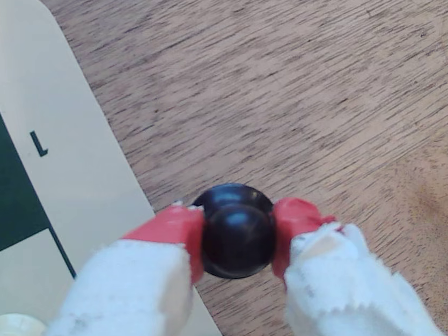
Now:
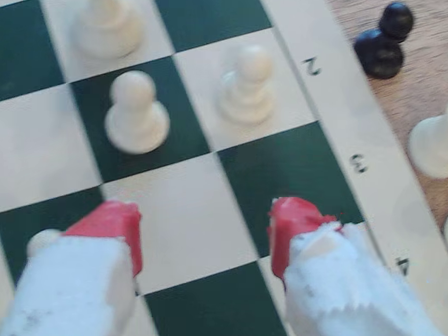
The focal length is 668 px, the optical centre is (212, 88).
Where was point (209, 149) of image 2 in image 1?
out of view
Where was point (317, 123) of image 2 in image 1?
out of view
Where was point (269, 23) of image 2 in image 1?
[44, 221]
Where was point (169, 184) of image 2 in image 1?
out of view
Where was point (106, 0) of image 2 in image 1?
out of view
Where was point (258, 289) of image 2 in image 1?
out of view
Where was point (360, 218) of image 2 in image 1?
out of view
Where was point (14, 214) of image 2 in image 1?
out of view
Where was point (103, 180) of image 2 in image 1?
out of view
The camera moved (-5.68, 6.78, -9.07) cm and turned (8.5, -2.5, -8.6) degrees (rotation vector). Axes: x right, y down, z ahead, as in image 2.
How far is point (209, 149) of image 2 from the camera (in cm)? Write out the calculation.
Match in image 1: out of view, so can't triangulate
Depth by eye ≈ 21.0 cm
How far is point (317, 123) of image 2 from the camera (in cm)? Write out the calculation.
Match in image 1: out of view, so can't triangulate
Depth by eye ≈ 21.6 cm
